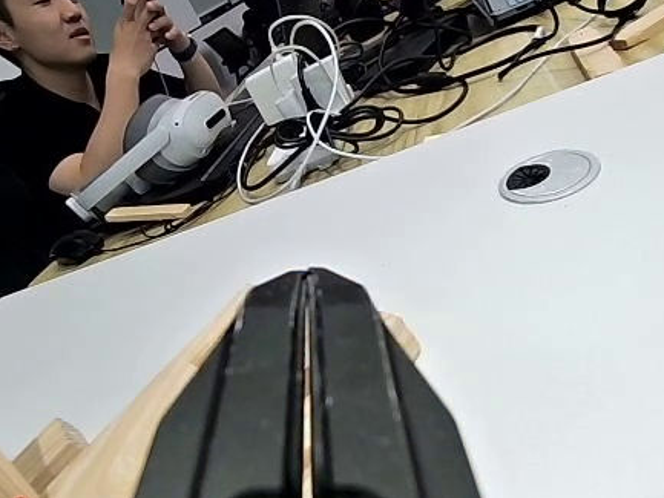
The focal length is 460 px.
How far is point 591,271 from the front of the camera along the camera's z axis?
235mm

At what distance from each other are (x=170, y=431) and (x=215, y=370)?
0.035 feet

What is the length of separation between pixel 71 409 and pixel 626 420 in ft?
1.181

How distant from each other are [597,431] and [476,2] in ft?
2.059

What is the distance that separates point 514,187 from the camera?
31.8 centimetres

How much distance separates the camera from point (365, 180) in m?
0.436

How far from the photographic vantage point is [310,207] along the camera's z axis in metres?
0.442

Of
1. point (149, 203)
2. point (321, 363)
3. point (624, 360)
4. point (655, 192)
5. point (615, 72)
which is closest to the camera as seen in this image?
point (321, 363)

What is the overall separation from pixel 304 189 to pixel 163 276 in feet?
0.564

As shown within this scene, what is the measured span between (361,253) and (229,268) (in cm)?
13.8

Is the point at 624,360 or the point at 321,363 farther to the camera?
the point at 624,360

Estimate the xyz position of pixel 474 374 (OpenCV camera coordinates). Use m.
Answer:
(0.065, 0.058, 0.217)

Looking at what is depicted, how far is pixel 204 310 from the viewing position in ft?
1.236

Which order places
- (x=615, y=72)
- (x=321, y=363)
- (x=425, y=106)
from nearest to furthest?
(x=321, y=363), (x=615, y=72), (x=425, y=106)

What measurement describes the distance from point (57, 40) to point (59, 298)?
0.625 metres

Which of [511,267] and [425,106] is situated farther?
[425,106]

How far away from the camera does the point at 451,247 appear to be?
11.76 inches

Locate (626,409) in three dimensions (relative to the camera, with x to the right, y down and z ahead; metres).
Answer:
(0.107, 0.059, 0.177)

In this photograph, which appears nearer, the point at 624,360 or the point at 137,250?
the point at 624,360

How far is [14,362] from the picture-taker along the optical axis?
1.534ft

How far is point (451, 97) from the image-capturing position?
533 mm

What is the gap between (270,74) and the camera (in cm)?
60.6

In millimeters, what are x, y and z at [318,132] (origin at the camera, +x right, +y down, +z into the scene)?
(-15, -121, 484)
